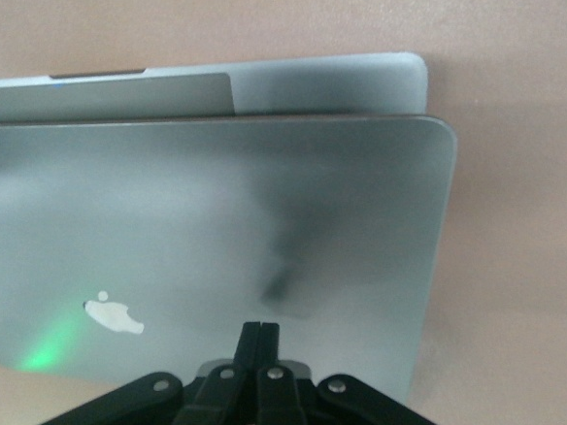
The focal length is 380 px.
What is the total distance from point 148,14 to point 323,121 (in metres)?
0.098

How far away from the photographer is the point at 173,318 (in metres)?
0.209

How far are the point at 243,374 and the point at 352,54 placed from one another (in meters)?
0.129

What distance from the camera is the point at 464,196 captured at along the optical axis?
173mm

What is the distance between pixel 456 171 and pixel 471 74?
42 mm

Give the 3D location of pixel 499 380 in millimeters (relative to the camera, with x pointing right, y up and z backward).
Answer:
(124, -97, -213)

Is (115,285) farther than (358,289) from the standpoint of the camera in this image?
Yes

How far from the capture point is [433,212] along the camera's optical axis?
0.489 feet

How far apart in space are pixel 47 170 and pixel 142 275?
0.224ft

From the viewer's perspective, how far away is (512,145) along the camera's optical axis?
0.160 metres

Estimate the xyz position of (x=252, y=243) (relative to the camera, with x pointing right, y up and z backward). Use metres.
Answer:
(-0.014, -0.014, -0.173)

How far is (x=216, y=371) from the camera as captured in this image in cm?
11.8

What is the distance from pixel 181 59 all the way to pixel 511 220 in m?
0.171

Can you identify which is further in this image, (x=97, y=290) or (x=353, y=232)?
(x=97, y=290)

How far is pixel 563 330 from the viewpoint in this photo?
0.628 feet

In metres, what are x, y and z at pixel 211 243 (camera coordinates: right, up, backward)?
(-0.034, -0.014, -0.178)

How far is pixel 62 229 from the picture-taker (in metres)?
0.195

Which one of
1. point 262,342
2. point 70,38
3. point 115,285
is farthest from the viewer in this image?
point 115,285

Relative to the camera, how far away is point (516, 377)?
21.0 cm

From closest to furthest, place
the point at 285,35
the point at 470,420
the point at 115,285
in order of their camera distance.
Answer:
the point at 285,35
the point at 115,285
the point at 470,420

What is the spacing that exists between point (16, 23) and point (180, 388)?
191 millimetres

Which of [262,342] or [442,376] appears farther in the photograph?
[442,376]

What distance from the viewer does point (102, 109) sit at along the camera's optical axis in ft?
0.618
